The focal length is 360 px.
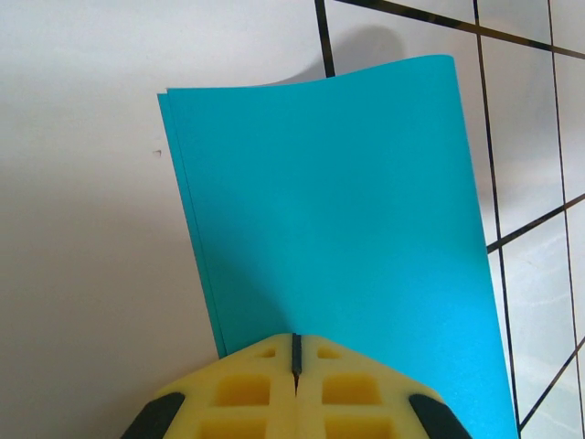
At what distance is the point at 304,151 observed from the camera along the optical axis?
100mm

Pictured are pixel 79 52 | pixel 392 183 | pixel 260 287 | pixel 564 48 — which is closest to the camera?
pixel 79 52

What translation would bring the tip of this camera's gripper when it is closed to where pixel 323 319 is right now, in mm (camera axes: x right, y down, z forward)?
(8, -6, 10)

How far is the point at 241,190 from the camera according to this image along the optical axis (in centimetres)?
8.8

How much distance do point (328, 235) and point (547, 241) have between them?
18.1 cm

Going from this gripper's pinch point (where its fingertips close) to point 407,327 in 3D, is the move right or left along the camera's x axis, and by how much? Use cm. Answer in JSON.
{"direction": "right", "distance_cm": 3.9}

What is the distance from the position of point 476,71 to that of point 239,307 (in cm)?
15.1

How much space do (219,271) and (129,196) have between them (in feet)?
0.086

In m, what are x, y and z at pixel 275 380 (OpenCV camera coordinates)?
(-0.003, 0.031, 0.070)

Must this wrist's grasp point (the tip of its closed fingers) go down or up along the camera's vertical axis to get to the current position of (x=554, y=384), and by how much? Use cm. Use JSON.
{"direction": "down", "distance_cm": 6.6}

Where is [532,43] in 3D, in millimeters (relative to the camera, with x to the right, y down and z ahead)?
(138, -102, 204)

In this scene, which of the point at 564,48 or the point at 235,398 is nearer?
the point at 235,398

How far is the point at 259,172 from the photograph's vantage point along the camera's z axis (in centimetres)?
9.1

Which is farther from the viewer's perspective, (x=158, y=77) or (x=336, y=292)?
(x=336, y=292)

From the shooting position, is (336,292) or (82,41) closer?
(82,41)

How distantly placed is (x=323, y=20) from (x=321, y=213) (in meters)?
0.057

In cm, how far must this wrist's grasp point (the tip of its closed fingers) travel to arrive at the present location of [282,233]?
3.1

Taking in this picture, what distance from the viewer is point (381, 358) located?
4.63 inches

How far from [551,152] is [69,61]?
0.255 m

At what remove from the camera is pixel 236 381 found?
0.236 feet

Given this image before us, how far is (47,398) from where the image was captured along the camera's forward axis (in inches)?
2.53

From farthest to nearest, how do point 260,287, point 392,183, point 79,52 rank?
point 392,183, point 260,287, point 79,52

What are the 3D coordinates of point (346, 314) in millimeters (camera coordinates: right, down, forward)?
(17, 28, 109)

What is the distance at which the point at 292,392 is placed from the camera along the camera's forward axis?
0.065m

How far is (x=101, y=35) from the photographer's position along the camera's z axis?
70mm

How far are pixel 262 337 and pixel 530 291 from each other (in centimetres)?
17.7

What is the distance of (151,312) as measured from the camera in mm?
75
